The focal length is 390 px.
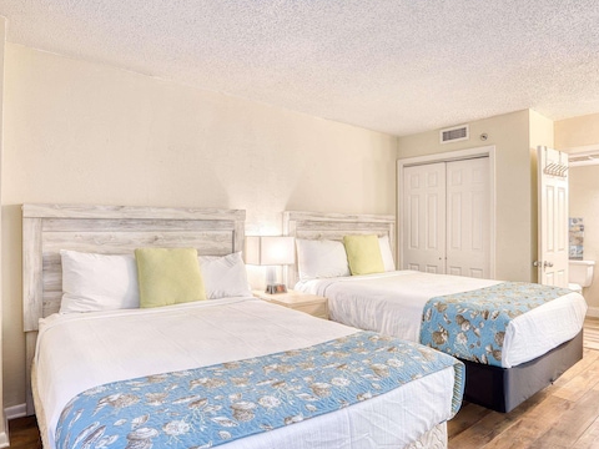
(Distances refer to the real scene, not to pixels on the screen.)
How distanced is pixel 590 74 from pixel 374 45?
73.4 inches

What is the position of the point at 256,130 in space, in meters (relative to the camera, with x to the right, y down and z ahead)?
(-0.42, -0.90, 3.73)

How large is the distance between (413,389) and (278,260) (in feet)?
6.64

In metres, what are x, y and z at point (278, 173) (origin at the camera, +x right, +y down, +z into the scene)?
(-0.21, -0.51, 3.92)

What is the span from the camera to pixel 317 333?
2067mm

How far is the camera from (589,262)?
533cm

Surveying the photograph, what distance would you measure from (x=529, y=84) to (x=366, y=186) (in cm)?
198

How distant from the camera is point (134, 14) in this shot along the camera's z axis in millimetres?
2164

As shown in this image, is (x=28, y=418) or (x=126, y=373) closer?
(x=126, y=373)

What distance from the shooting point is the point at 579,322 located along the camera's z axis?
3042 millimetres

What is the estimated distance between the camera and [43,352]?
192cm

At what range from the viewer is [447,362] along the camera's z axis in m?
1.78

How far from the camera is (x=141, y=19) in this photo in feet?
7.28

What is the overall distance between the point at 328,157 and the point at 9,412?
11.6 feet

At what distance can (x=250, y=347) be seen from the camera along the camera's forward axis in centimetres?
182

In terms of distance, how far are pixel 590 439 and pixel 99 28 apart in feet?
12.3

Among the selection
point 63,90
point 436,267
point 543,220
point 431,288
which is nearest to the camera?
point 63,90

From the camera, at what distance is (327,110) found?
3.99 meters

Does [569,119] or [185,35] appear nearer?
[185,35]

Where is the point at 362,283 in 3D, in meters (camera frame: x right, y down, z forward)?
(0.56, 0.53, 3.50)

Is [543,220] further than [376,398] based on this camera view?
Yes

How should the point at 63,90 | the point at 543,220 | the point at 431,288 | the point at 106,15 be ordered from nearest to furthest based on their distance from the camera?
1. the point at 106,15
2. the point at 63,90
3. the point at 431,288
4. the point at 543,220

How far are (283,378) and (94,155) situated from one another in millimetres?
2246
